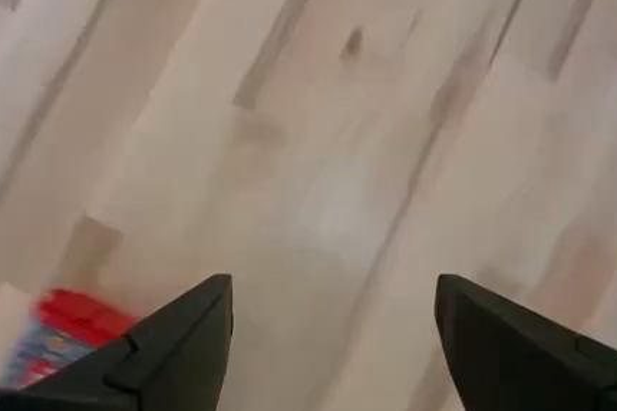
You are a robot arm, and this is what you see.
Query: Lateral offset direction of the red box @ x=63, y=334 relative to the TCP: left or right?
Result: left
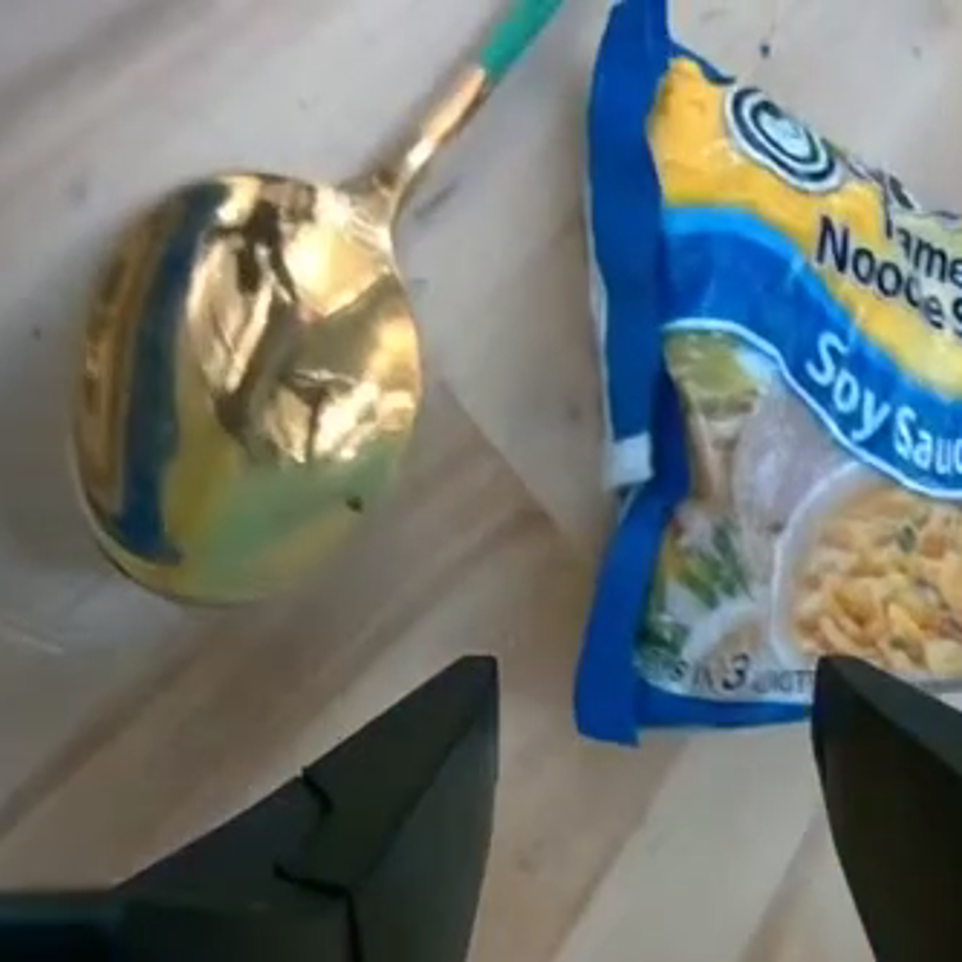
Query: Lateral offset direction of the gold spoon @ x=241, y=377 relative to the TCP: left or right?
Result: left
